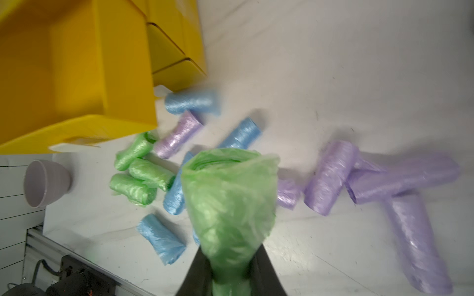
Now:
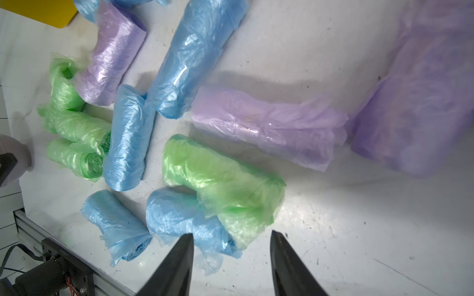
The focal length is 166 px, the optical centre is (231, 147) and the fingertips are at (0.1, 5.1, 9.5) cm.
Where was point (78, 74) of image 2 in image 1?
[159, 142]
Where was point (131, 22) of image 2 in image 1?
[198, 121]
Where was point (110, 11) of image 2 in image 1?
[190, 117]
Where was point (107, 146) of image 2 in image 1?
[170, 185]
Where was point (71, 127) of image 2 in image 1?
[143, 170]
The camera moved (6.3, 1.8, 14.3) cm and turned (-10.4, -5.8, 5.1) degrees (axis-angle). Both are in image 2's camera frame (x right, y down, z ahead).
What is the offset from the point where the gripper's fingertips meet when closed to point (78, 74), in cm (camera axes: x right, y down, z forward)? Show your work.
Same point in image 1: (159, 142)
Lens distortion: small
Corrected for the turn = (159, 142) rotated by (10.4, 5.8, -5.1) degrees = (176, 118)
Shift in x = 176 - 78 = 98 px
Pixels from centre = 176 - 231 = -55 px
Depth = (focal length · move right - pixels from centre · move ahead) / shift = (166 · 6.3 - (-55) · 14.3) / 98 = (1045.8 - (-786.5)) / 98 = 1832.3 / 98 = 18.7 cm
Right of the camera ≈ -17.2 cm
Down from the camera ≈ -7.7 cm
From the fingertips = (right, down, depth) - fingertips = (-17.2, -7.7, 18.7) - (0.1, 5.1, 9.5) = (-17.3, -12.8, 9.2) cm
Between the fingers? no
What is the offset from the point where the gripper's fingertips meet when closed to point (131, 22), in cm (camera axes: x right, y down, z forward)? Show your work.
Same point in image 1: (198, 121)
Lens distortion: small
Corrected for the turn = (198, 121) rotated by (10.4, 5.8, -5.1) degrees = (211, 92)
Shift in x = 211 - 131 = 80 px
Pixels from centre = 211 - 231 = -20 px
Depth = (focal length · move right - pixels from centre · move ahead) / shift = (166 · 6.3 - (-20) · 14.3) / 80 = (1045.8 - (-286)) / 80 = 1331.8 / 80 = 16.6 cm
Right of the camera ≈ -9.9 cm
Down from the camera ≈ -11.8 cm
From the fingertips = (right, down, depth) - fingertips = (-9.9, -11.8, 16.6) - (0.1, 5.1, 9.5) = (-10.0, -16.9, 7.1) cm
Between the fingers? no
